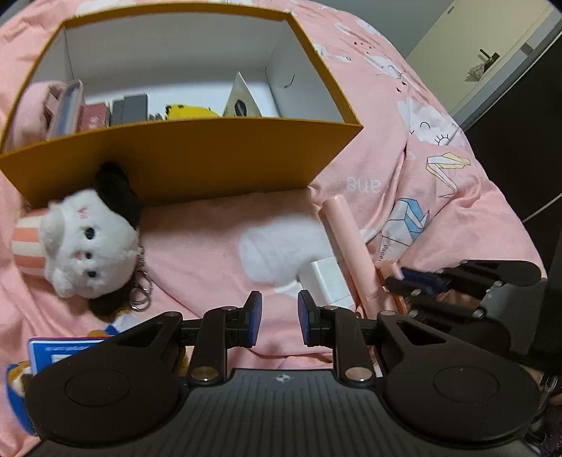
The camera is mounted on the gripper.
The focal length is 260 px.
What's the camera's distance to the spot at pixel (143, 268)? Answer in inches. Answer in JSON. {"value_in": 7.6}
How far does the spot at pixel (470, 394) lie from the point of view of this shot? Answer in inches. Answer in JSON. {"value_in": 1.7}
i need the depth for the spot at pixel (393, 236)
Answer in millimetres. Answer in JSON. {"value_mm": 324}
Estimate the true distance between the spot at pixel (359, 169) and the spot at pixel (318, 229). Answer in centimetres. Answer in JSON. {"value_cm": 11.2}
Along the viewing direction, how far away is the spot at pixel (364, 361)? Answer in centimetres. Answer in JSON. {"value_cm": 6.5}
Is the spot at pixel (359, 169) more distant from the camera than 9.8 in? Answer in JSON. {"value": true}
